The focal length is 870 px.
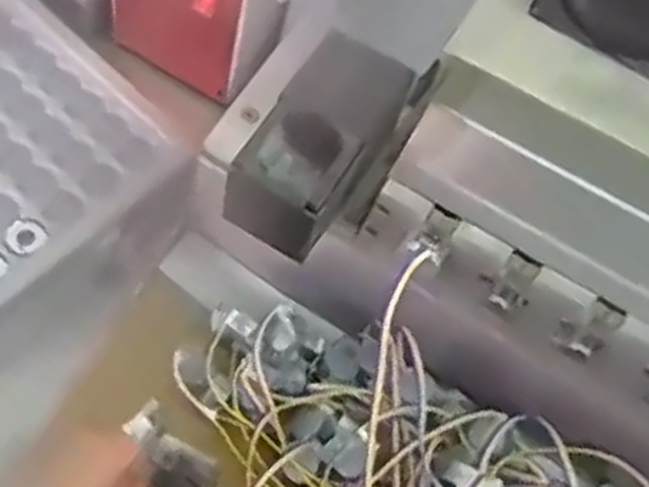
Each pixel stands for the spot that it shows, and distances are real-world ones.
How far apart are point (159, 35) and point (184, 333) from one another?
0.26m

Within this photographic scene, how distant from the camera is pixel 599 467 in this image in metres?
0.60

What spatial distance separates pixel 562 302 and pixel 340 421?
168 millimetres

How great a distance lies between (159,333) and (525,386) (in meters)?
0.23

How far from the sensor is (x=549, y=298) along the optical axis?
467mm

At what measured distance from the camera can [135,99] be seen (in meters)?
0.68

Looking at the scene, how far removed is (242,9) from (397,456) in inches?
12.71

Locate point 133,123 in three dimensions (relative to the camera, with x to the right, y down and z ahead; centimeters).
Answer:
(-15.1, -9.5, 66.9)

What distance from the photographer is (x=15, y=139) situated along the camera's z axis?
0.63 meters

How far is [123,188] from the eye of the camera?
62.6 cm

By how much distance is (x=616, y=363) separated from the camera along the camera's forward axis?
483 millimetres

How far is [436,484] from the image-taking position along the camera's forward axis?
535mm

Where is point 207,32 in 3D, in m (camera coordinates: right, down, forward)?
(-0.092, -0.164, 0.660)

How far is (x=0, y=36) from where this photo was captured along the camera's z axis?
0.67 meters

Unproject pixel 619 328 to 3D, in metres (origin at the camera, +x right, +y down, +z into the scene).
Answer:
(0.141, 0.040, 0.460)

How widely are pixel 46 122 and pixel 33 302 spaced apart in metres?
0.15

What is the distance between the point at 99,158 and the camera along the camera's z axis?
64.7 cm
